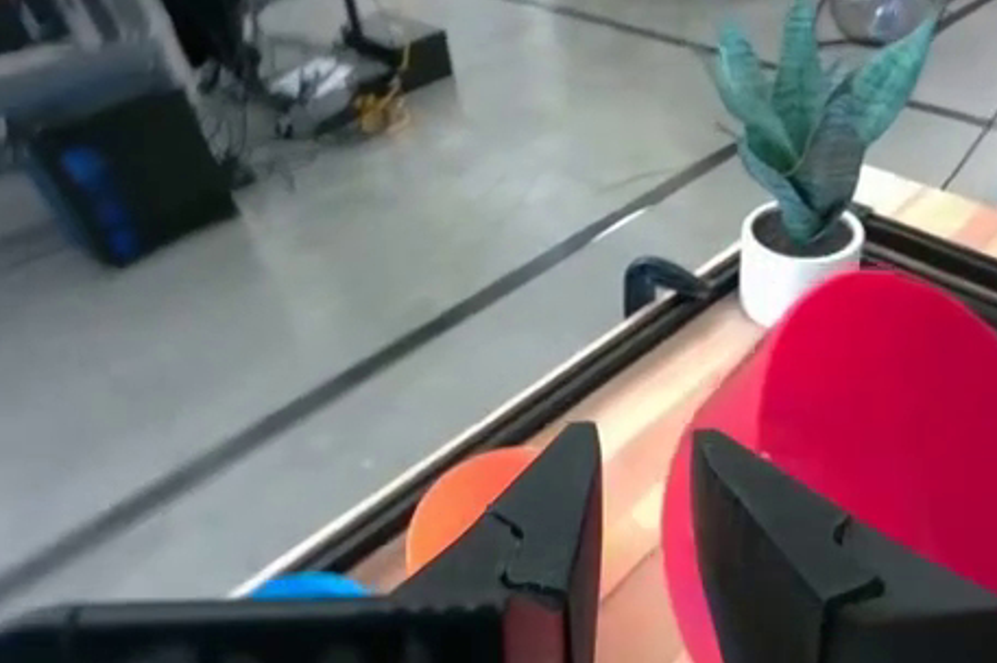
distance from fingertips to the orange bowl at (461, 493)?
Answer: 36.0 centimetres
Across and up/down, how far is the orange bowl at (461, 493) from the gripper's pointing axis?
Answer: left 9.1 centimetres / down 19.3 centimetres
